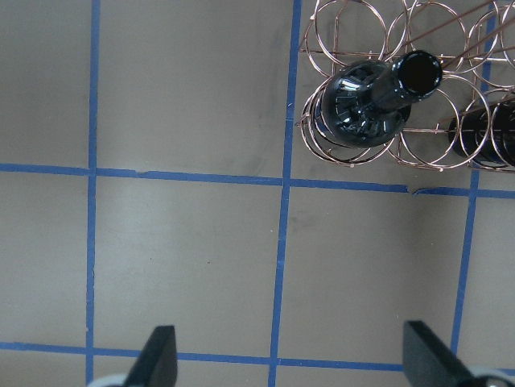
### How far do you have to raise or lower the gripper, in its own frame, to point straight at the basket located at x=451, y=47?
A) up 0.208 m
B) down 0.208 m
A

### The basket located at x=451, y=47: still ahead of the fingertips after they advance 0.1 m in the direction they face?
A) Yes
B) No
A

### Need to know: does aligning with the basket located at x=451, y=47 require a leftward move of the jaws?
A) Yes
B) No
B

